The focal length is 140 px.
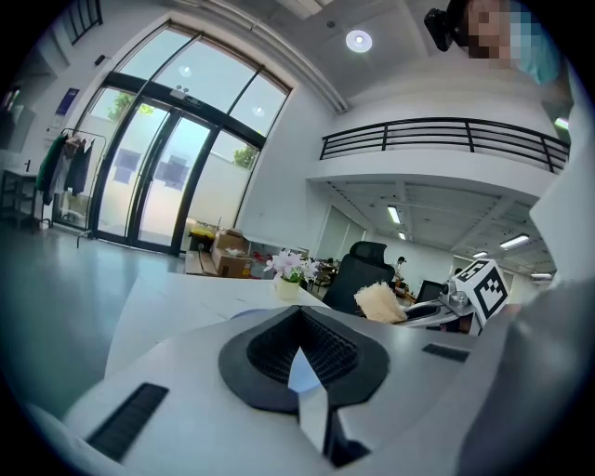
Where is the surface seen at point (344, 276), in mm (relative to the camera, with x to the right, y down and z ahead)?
(399, 339, 1152)

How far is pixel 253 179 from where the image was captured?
2511 mm

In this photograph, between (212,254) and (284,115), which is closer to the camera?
(212,254)

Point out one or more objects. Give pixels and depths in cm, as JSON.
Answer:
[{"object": "sponge", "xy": [379, 302], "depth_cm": 19.0}]

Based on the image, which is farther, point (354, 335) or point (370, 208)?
point (370, 208)

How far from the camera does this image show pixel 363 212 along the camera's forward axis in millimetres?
4921

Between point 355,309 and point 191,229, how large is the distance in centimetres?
269.6

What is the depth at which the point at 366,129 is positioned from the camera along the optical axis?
8.170 feet

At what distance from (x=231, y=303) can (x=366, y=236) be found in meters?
6.444

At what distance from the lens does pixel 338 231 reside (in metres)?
4.656

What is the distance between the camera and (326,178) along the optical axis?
9.583 ft

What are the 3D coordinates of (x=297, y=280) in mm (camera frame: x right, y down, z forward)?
(-4, 180, 570)

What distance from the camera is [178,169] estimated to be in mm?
1774

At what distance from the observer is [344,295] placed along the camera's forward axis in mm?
1051

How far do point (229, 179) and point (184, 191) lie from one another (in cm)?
83.5

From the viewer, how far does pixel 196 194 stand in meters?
2.093

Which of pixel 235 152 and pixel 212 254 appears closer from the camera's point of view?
pixel 212 254

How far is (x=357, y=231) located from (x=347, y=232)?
78.7 cm
